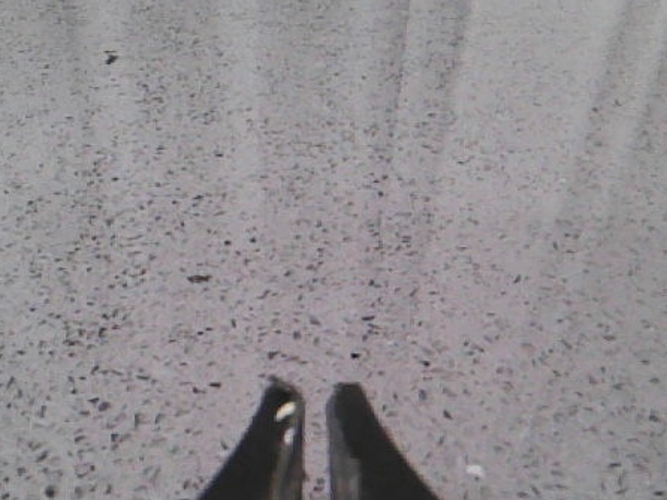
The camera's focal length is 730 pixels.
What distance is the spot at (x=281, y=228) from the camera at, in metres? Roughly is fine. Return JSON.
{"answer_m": 0.23}
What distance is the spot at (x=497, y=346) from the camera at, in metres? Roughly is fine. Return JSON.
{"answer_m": 0.19}
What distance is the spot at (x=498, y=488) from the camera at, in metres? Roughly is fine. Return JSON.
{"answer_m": 0.16}
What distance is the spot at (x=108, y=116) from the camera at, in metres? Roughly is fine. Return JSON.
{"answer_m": 0.27}
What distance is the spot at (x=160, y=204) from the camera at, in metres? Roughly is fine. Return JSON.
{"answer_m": 0.23}
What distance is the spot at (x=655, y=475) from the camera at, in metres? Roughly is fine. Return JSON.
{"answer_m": 0.16}
